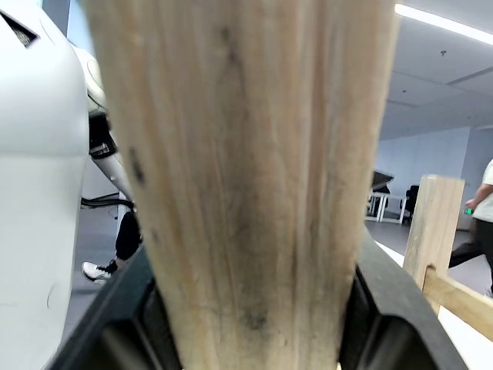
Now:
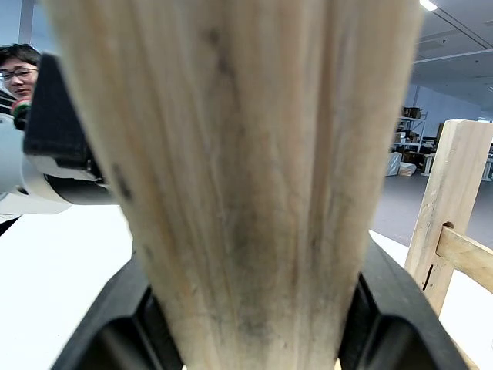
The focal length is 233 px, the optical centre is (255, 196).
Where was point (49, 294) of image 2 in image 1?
hidden
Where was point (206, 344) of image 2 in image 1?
moved
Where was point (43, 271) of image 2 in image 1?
hidden
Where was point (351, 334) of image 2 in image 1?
on the gripper
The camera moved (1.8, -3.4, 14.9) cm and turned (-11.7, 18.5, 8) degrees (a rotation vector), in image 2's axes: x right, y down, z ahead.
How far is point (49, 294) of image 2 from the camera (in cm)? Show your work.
Same point in image 1: hidden, so can't triangulate
Depth by eye: about 30.7 cm
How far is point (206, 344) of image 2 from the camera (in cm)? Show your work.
Same point in image 1: it moved, so can't triangulate
Depth by eye: about 6.4 cm
